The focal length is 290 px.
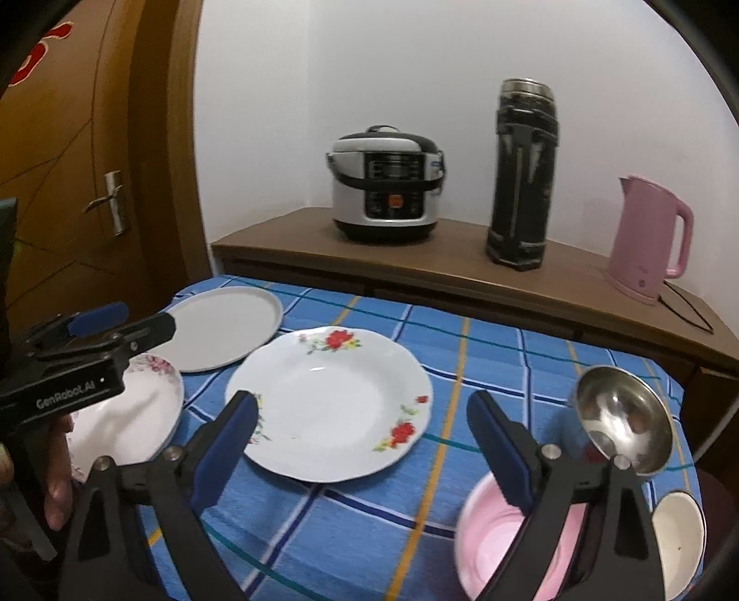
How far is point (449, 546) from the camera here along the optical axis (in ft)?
0.445

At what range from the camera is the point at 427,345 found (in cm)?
32.2

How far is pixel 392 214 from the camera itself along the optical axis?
0.458 meters

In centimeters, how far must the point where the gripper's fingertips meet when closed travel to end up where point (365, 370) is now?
14.9

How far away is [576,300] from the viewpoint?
0.332 metres

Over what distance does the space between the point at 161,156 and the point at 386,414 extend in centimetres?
59.0

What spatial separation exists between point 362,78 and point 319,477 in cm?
88.8

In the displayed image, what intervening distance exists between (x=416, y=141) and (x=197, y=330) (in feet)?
1.478

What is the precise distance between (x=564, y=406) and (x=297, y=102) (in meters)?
0.929

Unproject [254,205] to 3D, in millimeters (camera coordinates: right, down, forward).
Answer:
(-271, -280, 644)

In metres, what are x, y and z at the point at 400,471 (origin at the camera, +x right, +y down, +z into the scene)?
(0.030, 0.120, 0.191)

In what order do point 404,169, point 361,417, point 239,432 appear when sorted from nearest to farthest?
1. point 239,432
2. point 361,417
3. point 404,169

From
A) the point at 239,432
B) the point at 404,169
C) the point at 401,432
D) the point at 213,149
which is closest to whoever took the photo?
the point at 239,432

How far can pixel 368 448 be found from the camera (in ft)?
0.644

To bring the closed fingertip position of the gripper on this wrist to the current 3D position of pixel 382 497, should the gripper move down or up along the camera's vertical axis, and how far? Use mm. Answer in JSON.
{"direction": "down", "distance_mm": 95}

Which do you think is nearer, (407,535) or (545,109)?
(407,535)

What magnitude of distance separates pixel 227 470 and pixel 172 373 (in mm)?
220

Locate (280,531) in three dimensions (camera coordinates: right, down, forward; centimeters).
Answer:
(-5.5, 14.7, 14.5)

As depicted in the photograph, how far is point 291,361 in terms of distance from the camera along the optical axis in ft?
0.920

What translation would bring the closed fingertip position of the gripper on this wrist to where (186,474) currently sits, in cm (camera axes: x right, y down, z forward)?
(-5.0, 0.8, -7.1)

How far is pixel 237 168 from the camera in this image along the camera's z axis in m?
0.549

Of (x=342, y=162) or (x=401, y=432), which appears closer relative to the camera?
(x=401, y=432)

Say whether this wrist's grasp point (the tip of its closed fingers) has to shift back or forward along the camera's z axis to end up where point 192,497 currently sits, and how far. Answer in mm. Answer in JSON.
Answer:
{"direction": "back", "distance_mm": 75}

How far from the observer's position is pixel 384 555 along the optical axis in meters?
0.133

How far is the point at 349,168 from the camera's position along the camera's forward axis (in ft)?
1.428

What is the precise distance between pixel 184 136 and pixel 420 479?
25.26 inches
